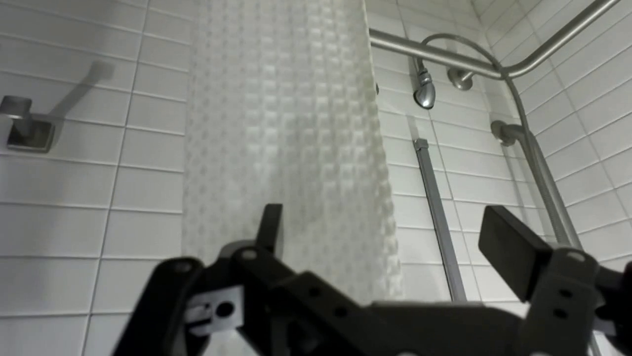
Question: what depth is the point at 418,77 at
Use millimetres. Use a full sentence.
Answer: The range from the camera to the point at 418,77 is 980 mm.

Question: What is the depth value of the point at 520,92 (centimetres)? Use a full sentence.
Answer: The point at 520,92 lies at roughly 112.3 cm from the camera.

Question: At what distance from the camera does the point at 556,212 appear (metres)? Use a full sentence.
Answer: The depth of the point at 556,212 is 0.856 m.

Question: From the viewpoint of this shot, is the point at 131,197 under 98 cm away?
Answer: Yes

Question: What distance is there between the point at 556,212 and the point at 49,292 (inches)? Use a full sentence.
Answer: Taking depth into account, the point at 556,212 and the point at 49,292 are 39.2 in apart.

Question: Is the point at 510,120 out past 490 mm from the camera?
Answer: Yes

